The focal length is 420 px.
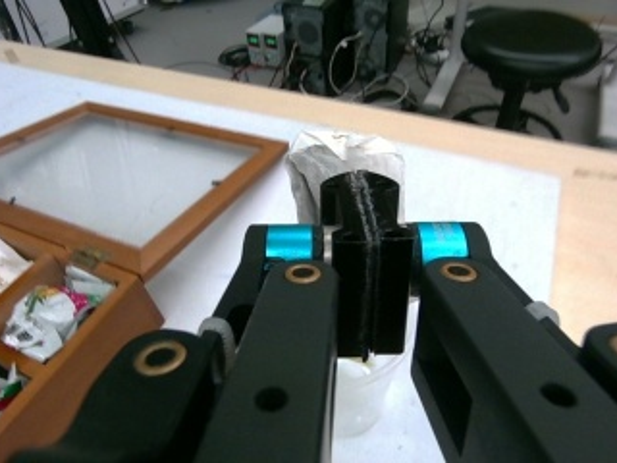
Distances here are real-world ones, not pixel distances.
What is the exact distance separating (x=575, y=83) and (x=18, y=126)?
180.3 centimetres

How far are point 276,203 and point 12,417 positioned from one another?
0.224 metres

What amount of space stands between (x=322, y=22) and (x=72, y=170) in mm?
1270

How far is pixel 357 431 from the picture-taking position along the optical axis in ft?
0.730

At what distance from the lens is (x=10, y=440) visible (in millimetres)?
202

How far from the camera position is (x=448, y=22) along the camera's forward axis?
2.013 m

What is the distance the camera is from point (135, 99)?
50.1 centimetres

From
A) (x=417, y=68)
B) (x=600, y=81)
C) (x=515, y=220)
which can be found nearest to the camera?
(x=515, y=220)

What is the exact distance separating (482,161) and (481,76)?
1520 millimetres

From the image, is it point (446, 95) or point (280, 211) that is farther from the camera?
point (446, 95)

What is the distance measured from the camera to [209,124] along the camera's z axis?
0.451m

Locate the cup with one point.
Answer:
(357, 396)

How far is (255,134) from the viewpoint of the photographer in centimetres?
43.0

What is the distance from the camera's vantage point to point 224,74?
1.872 m

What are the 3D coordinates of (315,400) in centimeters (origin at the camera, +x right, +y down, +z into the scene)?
(0.1, 2.0, 4.9)

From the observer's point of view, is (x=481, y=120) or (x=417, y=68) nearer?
(x=481, y=120)

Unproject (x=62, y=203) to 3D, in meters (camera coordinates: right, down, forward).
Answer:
(-0.219, -0.025, 0.379)

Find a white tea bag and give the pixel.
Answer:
(344, 153)

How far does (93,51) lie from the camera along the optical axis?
53.80 inches
